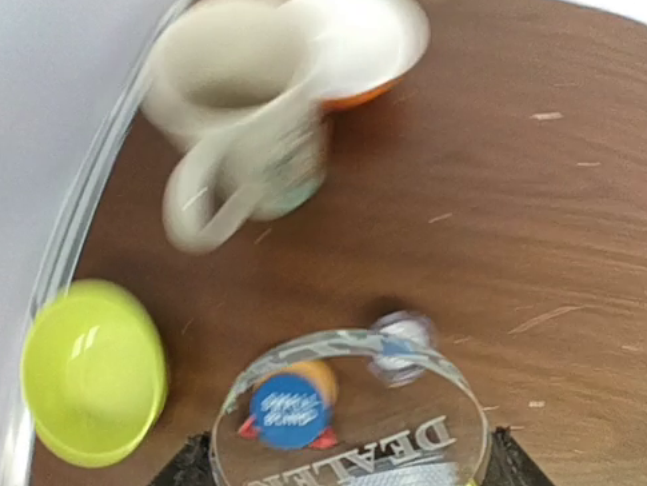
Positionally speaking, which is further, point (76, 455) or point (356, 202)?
point (356, 202)

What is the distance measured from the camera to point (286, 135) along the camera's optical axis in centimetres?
23.0

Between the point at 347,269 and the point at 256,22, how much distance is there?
0.572 feet

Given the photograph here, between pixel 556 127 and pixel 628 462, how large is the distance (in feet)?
0.916

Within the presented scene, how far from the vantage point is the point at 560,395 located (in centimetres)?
27.5

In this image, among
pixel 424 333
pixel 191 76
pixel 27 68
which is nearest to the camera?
pixel 191 76

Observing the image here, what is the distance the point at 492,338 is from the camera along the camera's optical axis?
29.2cm

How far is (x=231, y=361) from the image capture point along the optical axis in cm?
30.1

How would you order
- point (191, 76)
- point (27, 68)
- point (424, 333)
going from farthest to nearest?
point (27, 68)
point (424, 333)
point (191, 76)

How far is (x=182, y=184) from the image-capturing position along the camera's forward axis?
20.6cm

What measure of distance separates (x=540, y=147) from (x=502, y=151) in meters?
0.036

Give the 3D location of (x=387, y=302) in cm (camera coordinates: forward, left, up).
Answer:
(30.6, -4.4, -4.1)

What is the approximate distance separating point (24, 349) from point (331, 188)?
9.97 inches

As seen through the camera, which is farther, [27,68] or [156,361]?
[27,68]

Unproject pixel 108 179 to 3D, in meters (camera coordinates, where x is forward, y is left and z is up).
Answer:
(0.354, 0.185, 0.053)

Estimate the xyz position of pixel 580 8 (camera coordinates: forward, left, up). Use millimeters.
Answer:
(382, -275, 252)

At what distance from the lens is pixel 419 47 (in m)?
0.372

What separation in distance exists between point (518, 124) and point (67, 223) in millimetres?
393

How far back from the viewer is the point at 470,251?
31.2 cm

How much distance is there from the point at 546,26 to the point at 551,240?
23.1cm

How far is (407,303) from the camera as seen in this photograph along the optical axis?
11.98 inches

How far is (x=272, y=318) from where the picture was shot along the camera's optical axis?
1.011ft
